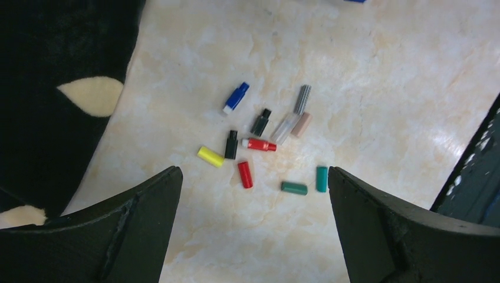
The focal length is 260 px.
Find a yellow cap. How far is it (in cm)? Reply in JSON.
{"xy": [207, 154], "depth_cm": 29.0}
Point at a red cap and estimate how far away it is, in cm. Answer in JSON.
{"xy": [245, 176], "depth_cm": 29.7}
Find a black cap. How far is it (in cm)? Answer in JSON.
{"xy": [266, 112], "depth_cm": 29.4}
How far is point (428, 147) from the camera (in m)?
0.33
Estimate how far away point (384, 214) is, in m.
0.09
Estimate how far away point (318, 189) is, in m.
0.31
